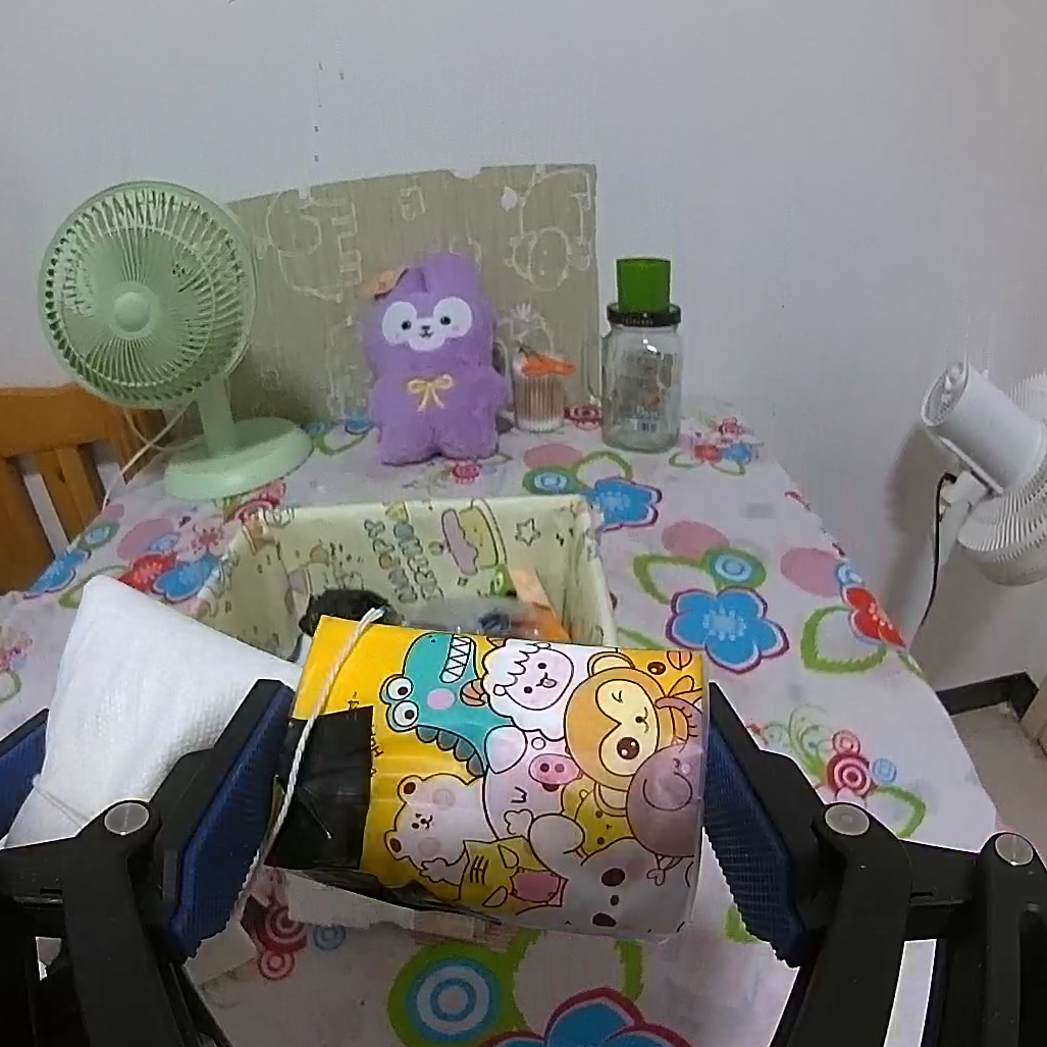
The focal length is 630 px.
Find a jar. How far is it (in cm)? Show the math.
Position in the image: (642, 370)
Opposite edges: (602, 377), (680, 378)
Size in the image = sqrt((680 - 602)^2 + (378 - 377)^2) = 78 px
True size ≈ 7.5 cm
Depth = focal length * true size / size in the image = 630 * 7.5 / 78 = 60.6 cm
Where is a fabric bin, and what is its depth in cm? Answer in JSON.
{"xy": [421, 538], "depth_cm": 35.2}
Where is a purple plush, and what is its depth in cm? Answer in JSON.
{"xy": [431, 360], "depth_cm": 59.0}
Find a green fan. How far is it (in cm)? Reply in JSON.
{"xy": [148, 319], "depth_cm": 45.4}
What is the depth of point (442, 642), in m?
0.112
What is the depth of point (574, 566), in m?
0.319
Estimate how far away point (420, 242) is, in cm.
63.8
